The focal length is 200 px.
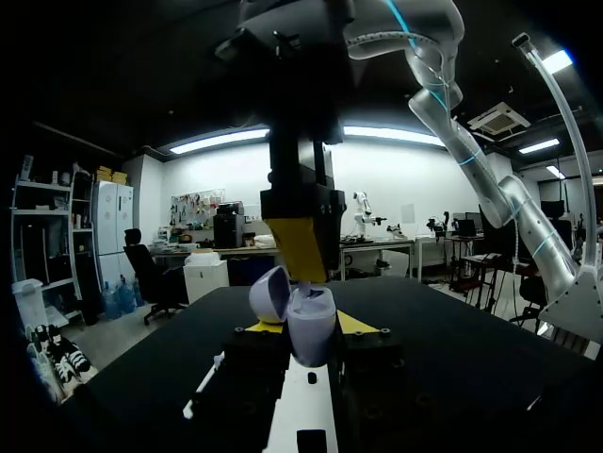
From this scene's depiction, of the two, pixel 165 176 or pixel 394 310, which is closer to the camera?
pixel 394 310

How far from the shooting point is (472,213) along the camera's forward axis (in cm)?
308.9

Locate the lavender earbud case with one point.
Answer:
(303, 316)

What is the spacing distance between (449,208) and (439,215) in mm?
337

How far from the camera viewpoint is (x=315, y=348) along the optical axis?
0.294 feet

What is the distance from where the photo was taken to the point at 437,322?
0.308m

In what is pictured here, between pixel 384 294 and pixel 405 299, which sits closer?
pixel 405 299

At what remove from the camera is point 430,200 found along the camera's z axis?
319.1 cm

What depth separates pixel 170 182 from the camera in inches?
117.22

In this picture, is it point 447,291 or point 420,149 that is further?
point 420,149

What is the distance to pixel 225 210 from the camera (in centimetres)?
263.5

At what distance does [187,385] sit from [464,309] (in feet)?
1.720

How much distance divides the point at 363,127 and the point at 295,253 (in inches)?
120.98

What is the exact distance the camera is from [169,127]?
2.438 metres

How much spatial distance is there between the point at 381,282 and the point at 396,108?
331.2cm

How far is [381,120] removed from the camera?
9.136 ft

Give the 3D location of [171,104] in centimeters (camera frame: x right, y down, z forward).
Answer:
(-247.5, -230.0, 215.7)

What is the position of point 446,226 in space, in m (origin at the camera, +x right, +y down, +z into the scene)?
(1.989, -0.178, 2.559)
